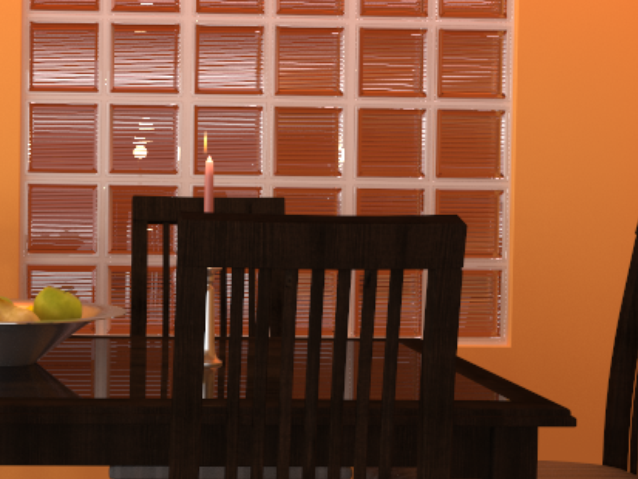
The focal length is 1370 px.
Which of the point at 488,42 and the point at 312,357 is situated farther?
the point at 488,42

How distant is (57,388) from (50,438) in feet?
0.30

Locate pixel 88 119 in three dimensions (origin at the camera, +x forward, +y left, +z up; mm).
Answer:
(2945, 499, 261)

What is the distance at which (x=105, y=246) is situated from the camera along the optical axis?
2954 millimetres

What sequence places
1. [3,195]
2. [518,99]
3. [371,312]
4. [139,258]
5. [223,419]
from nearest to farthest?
[371,312]
[223,419]
[139,258]
[3,195]
[518,99]

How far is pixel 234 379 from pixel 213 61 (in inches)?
67.5

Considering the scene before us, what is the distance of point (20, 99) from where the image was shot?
9.53ft

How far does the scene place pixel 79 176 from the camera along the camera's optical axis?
2.95 metres

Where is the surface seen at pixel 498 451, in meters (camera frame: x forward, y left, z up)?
(1.64, -0.21, -0.25)

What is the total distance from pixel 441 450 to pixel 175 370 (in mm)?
281

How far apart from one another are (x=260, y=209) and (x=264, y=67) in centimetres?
59

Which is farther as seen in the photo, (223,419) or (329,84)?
(329,84)

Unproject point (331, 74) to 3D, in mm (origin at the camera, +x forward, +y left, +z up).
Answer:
(3031, -25, 361)

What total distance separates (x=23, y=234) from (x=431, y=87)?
0.95 m

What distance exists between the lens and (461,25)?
3.07 m

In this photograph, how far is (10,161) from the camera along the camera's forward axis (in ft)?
9.51

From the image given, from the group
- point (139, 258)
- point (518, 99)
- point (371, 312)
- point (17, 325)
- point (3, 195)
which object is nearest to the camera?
point (371, 312)

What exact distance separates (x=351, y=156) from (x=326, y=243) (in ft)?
5.71

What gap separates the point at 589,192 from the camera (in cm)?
313

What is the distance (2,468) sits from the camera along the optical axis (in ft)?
9.61

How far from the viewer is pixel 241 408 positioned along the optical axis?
156cm

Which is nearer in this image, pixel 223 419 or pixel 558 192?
pixel 223 419

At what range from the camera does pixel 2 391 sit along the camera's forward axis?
1.60 metres
